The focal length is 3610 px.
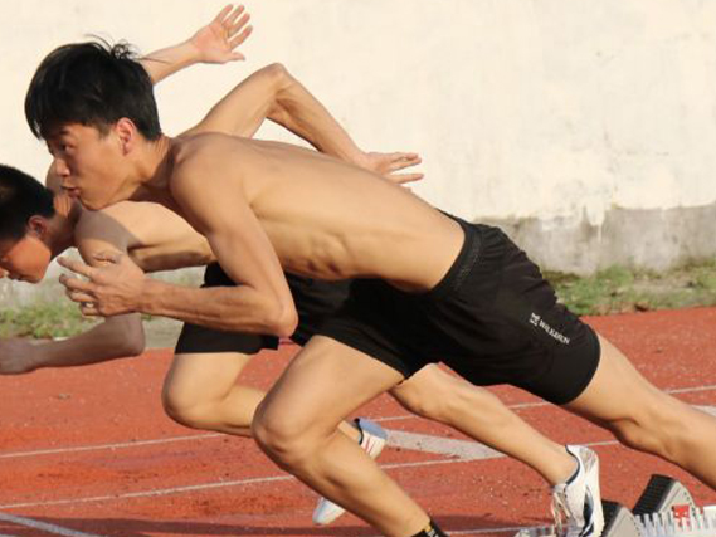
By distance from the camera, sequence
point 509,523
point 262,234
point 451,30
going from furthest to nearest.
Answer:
1. point 451,30
2. point 509,523
3. point 262,234

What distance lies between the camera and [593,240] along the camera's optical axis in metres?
31.3

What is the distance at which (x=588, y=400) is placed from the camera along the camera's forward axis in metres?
10.3

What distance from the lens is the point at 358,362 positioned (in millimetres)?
10374

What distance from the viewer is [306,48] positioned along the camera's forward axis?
29.8 meters

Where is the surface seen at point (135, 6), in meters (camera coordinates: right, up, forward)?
(-1.78, 2.09, 28.92)

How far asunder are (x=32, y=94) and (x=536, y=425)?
9693mm

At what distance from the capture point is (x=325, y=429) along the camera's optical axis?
1034 centimetres

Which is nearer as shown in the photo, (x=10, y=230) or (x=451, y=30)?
(x=10, y=230)

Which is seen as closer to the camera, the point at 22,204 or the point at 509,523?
the point at 22,204

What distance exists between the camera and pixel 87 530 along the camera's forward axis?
15.0m

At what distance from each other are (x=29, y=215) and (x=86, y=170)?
221 cm

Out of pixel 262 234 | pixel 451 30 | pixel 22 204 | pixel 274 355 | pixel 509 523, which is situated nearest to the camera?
pixel 262 234

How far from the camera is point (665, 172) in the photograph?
3161cm

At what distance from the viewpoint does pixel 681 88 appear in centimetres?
3164

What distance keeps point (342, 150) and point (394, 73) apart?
672 inches

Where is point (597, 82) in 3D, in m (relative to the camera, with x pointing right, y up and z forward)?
(2.07, 1.61, 31.31)

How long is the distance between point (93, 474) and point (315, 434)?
24.7 ft

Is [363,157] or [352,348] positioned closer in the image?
[352,348]

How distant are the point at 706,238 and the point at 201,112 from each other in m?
5.08

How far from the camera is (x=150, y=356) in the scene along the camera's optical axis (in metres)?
25.3

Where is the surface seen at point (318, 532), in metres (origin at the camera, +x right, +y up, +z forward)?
(-0.16, -1.06, 14.49)

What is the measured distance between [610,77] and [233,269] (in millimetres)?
22072
